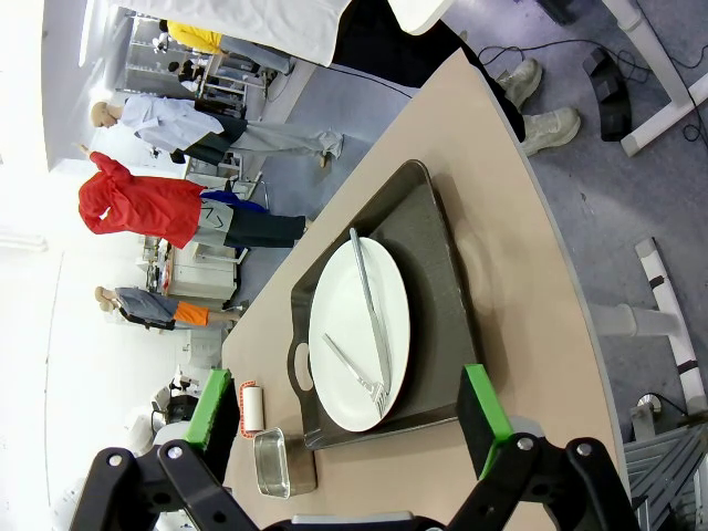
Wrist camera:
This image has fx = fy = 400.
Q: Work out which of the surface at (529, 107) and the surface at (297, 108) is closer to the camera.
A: the surface at (529, 107)
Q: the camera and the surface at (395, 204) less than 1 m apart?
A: yes
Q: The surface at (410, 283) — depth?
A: 0.47 m
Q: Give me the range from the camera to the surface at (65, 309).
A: 4.62 m
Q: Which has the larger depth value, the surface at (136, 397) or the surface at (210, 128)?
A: the surface at (136, 397)
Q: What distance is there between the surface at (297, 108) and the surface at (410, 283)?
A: 3.37 m
